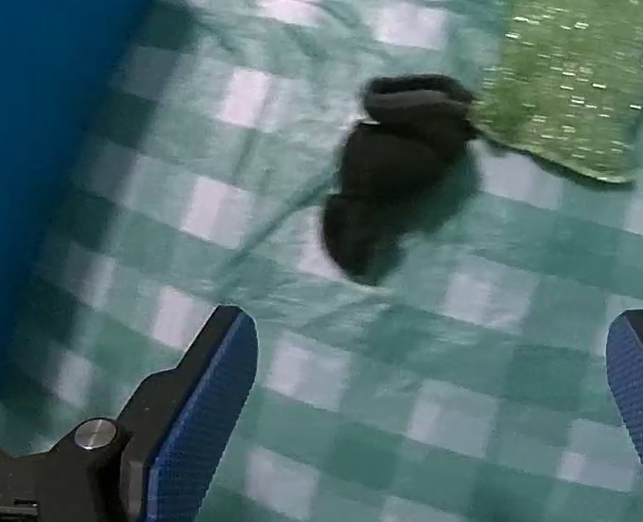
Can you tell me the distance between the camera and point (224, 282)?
294 millimetres

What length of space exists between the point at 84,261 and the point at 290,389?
0.465ft

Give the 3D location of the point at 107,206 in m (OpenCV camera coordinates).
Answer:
(-0.123, -0.027, 0.320)

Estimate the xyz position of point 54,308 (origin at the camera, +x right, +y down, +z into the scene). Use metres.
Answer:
(-0.161, 0.033, 0.328)

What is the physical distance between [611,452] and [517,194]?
0.128 meters

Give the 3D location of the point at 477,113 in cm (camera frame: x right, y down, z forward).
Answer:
(6.7, -6.4, 24.4)

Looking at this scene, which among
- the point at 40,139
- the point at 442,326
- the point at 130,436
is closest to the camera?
the point at 130,436

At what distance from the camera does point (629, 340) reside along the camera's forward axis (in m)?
0.103

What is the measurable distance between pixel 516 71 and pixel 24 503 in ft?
0.798

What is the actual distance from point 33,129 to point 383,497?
0.259 meters

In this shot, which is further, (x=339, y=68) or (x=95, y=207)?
(x=95, y=207)

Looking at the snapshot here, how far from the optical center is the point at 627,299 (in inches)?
9.31

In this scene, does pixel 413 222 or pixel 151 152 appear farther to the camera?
pixel 151 152

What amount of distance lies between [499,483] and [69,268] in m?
0.257

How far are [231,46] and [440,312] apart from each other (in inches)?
7.03

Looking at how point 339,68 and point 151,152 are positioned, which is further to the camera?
point 151,152

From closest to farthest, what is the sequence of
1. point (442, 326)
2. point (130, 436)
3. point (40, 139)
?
1. point (130, 436)
2. point (442, 326)
3. point (40, 139)

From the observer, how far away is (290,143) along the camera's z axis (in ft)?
0.948

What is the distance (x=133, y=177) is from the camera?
316 mm

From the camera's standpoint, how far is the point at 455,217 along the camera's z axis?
0.861ft

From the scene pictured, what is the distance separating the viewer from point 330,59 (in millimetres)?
286

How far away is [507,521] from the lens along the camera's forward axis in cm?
24.6

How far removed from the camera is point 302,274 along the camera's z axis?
282mm
